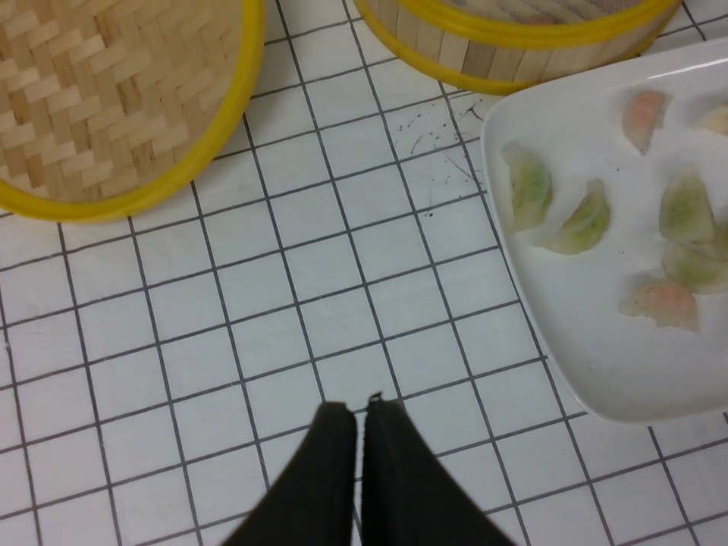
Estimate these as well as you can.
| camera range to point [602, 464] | 16.7in |
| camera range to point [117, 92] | 18.8in |
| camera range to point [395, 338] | 17.6in |
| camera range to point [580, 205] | 18.0in |
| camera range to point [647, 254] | 17.9in |
